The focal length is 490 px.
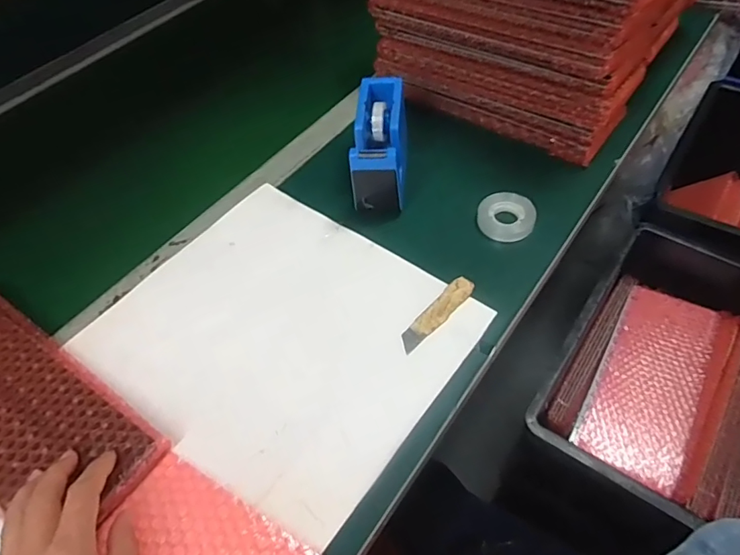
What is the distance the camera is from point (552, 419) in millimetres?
685

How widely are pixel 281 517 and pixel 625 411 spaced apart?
52.8cm

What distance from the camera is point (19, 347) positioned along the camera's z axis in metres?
0.432

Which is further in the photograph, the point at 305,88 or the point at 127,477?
the point at 305,88

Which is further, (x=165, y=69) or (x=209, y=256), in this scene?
(x=165, y=69)

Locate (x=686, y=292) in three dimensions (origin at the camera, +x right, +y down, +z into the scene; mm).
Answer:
(539, 25, 804)

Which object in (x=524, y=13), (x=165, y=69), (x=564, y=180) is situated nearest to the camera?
(x=524, y=13)

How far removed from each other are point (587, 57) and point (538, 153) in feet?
0.382

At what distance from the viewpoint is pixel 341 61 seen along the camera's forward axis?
41.92 inches

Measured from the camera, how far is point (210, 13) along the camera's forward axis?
0.889 metres

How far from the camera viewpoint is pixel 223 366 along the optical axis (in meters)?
0.415

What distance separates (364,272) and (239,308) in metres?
0.121

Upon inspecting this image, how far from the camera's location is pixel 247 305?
0.453 meters

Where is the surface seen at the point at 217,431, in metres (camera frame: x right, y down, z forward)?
(-0.119, 0.121, 0.383)

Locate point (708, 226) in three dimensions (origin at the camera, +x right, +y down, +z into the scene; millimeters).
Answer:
(542, -82, 758)

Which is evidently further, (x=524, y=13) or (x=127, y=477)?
(x=524, y=13)

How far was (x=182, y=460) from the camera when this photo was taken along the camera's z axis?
37.3 centimetres

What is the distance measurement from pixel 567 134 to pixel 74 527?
21.40 inches

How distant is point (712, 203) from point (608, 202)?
360mm

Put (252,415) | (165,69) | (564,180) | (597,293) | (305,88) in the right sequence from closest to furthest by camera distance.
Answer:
(252,415), (564,180), (597,293), (165,69), (305,88)

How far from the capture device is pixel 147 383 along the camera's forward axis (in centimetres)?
40.9

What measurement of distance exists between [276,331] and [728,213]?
1.038m

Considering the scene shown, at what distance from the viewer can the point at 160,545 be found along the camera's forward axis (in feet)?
1.113
